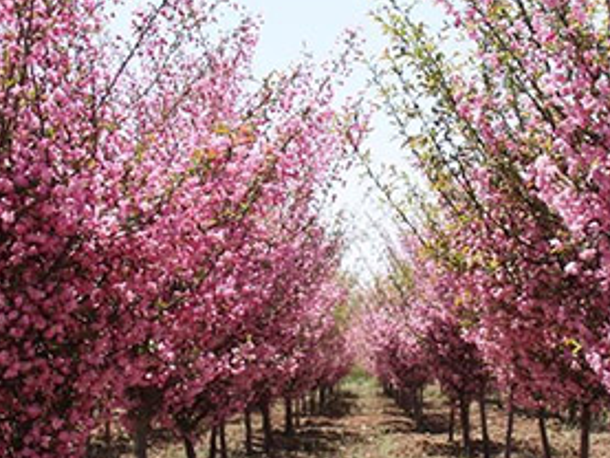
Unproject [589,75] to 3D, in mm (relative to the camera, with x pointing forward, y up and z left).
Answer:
(7510, 1109, -2057)

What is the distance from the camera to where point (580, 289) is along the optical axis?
28.4 ft

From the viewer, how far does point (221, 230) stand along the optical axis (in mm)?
11474

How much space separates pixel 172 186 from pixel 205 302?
1886 millimetres

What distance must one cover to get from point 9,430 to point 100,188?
183 cm

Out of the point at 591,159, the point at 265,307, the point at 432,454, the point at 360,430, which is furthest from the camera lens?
the point at 360,430

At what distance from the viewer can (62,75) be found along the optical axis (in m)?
8.46

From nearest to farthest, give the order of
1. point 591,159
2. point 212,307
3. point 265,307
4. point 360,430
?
point 591,159, point 212,307, point 265,307, point 360,430

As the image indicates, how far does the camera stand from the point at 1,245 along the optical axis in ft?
24.2

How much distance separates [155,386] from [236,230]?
204 cm

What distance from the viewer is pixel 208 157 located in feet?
32.0

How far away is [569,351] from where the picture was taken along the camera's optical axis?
31.7ft

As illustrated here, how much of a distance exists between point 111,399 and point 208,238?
1.61 m

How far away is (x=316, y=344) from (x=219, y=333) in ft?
51.0

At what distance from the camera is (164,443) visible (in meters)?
27.5

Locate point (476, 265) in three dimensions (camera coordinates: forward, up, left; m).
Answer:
(10.13, -0.35, -1.67)

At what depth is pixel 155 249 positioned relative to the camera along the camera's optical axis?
7993 millimetres

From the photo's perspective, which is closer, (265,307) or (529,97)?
(529,97)

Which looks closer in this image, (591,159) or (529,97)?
(591,159)

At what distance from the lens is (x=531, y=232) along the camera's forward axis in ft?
30.1

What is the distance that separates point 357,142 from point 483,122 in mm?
3838

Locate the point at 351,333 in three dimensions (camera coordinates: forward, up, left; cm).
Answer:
(4669, -466, -208)

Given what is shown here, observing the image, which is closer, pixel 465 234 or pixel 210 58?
pixel 465 234
